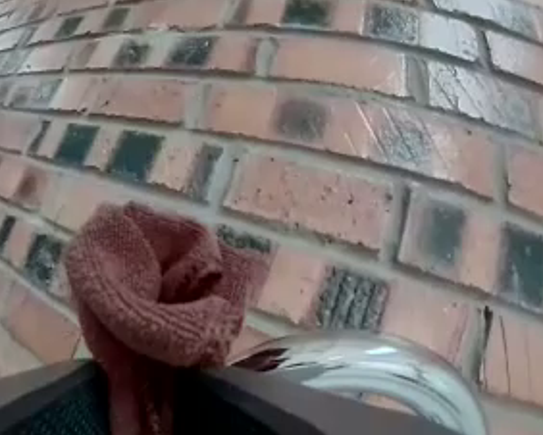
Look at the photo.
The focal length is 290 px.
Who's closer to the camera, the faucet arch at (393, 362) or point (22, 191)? Going with the faucet arch at (393, 362).
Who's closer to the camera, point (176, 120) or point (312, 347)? Going with point (312, 347).
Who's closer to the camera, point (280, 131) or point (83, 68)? Going with point (280, 131).
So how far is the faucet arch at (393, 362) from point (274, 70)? I get 9.1 inches.
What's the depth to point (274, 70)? Around 9.7 inches.
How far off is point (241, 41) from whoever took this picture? The camera is 10.2 inches from point (241, 41).
